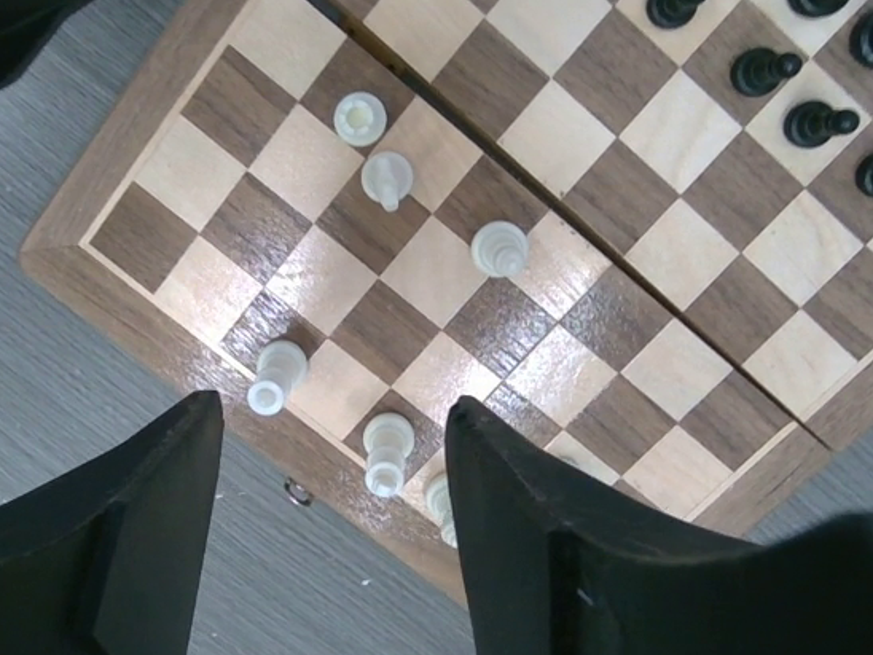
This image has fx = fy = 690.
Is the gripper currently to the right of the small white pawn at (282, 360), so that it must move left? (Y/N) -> Y
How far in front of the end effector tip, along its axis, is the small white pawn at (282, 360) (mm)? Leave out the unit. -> 69
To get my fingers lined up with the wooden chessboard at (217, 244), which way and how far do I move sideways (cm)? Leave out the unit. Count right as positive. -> -4.3
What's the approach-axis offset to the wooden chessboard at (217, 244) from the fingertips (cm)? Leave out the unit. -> 10.3
